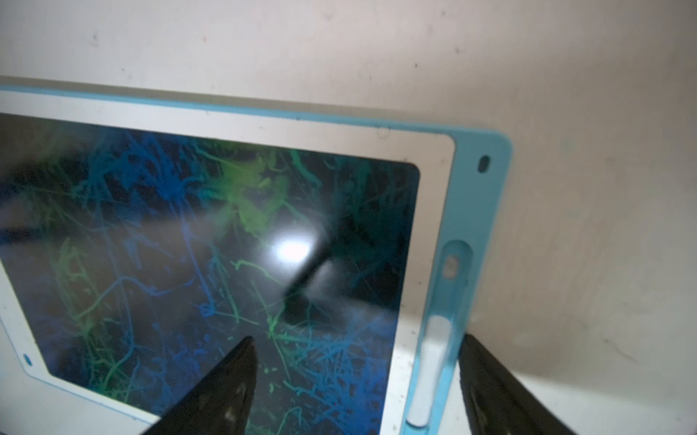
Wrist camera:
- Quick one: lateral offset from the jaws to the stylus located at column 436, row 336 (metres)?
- 0.033 m to the right
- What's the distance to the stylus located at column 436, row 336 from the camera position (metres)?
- roughly 0.094 m
